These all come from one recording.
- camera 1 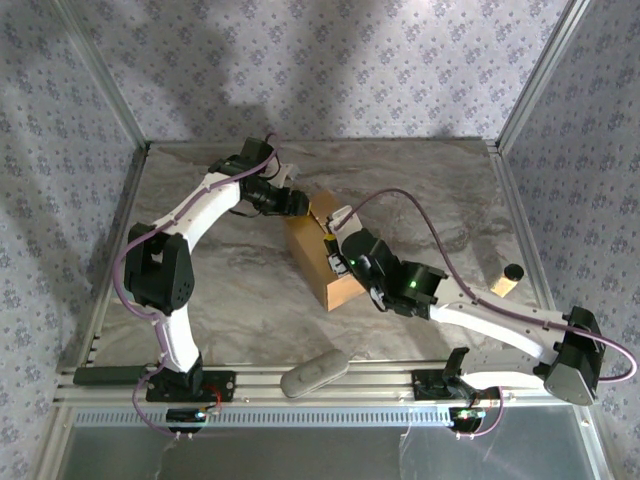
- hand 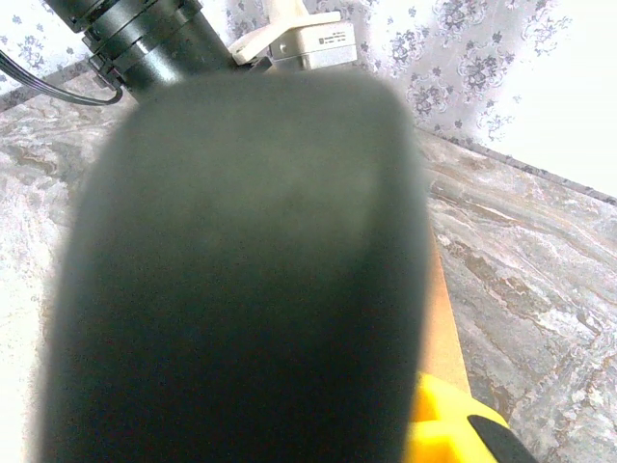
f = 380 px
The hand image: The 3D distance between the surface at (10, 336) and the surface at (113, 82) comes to 27.8cm.
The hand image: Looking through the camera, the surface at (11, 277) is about 36.7cm away.
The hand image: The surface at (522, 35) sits 46.2cm from the camera.
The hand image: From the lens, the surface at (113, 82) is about 18.5cm away.
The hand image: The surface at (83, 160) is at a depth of 48.0cm.
